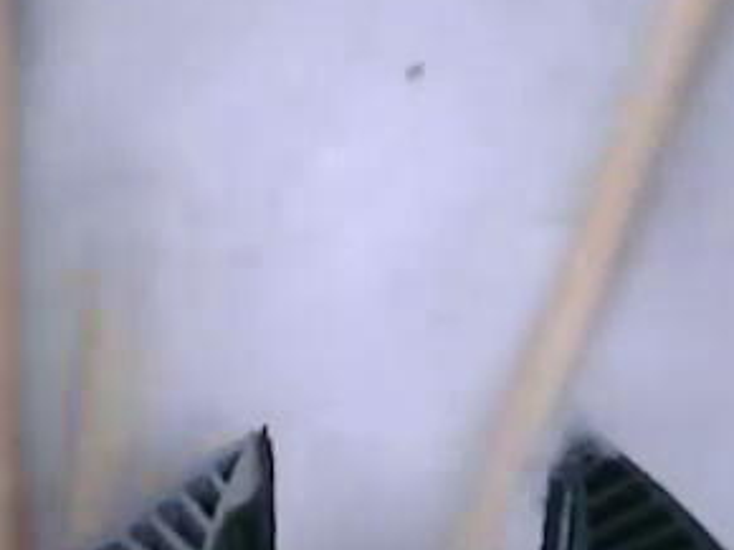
Q: How far away does pixel column 426, row 13 sit from the point where this was shot (centimeters)? Just the number.
A: 12.9
Q: Estimate how far pixel column 479, row 449 lies from pixel column 487, row 231 in the physical scene. (in centimeters) Just the number.
A: 2.9
Q: i need the depth for pixel column 479, row 449
(in centimeters) Just the number.
A: 14.7
Q: In this picture, how far from the camera is pixel column 373, row 211 (centimeters)? Just the number.
A: 13.7
Q: How do pixel column 201, row 498 and pixel column 74, row 449 compare, which is closer to the camera?
A: pixel column 201, row 498
